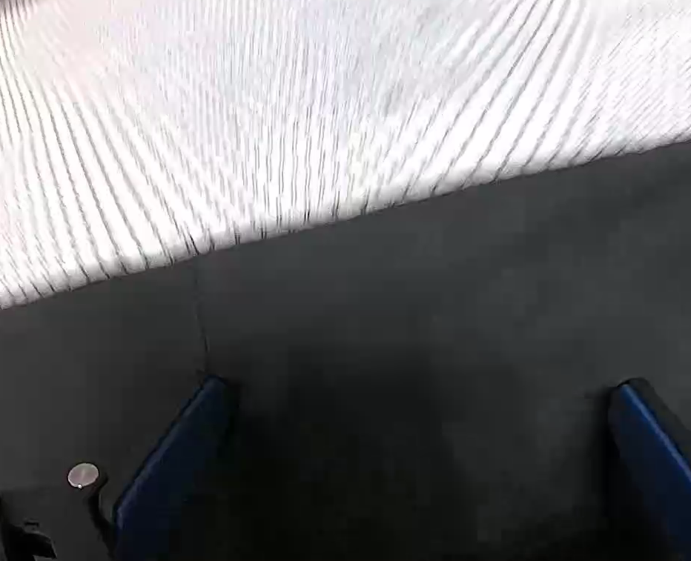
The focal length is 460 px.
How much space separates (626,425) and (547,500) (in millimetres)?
29

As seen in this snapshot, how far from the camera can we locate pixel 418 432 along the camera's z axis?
0.378ft

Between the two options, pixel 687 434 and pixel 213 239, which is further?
pixel 213 239

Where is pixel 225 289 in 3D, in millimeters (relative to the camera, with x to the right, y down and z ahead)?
(-40, 3, 146)

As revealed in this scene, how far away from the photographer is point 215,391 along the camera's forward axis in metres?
0.12

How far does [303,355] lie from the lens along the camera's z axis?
0.429 feet

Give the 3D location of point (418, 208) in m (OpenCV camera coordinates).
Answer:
(0.024, -0.024, 0.149)

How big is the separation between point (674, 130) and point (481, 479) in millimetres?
166

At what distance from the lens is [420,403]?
11.8cm

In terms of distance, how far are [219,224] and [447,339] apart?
0.09 m

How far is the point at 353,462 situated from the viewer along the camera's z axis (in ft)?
0.38

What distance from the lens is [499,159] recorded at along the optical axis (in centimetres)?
15.7

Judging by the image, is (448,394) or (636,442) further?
(448,394)

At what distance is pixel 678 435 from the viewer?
0.243ft

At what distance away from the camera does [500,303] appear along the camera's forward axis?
0.13 metres

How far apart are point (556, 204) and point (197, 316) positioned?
12.4cm

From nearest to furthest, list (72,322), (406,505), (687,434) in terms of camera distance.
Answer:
(687,434), (406,505), (72,322)

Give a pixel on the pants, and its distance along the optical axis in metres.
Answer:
(542, 301), 0.125 metres
